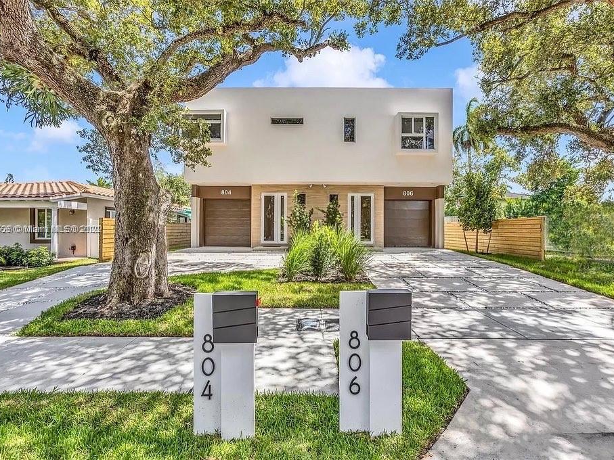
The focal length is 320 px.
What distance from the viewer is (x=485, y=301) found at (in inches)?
220

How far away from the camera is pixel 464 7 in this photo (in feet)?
22.2

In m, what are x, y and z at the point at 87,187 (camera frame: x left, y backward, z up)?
(11.19, -16.29, 2.20)

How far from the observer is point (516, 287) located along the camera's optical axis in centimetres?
663

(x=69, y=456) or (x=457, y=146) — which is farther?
(x=457, y=146)

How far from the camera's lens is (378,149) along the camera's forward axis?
46.2ft

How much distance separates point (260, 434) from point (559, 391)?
2.44 meters

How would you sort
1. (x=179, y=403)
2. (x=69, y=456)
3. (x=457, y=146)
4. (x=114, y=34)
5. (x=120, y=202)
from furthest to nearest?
(x=457, y=146) → (x=114, y=34) → (x=120, y=202) → (x=179, y=403) → (x=69, y=456)

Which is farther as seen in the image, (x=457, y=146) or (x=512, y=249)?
(x=457, y=146)

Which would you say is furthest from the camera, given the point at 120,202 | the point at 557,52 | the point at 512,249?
the point at 512,249

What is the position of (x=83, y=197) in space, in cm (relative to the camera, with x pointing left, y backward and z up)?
(1005, -1438, 148)

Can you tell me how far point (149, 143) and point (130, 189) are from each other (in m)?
0.87

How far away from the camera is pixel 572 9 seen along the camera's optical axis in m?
8.39

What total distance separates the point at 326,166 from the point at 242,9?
9.00 m

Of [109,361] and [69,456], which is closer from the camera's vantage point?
[69,456]

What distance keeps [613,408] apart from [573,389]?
277mm

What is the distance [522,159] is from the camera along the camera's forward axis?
11.5 m

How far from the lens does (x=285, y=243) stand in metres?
15.0

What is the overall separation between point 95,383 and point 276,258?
915 cm

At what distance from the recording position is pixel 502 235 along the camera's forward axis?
12.9 m

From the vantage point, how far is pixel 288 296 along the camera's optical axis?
5.70m

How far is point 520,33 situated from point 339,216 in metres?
7.01

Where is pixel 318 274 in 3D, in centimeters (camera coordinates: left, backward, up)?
(-26, -709, -98)
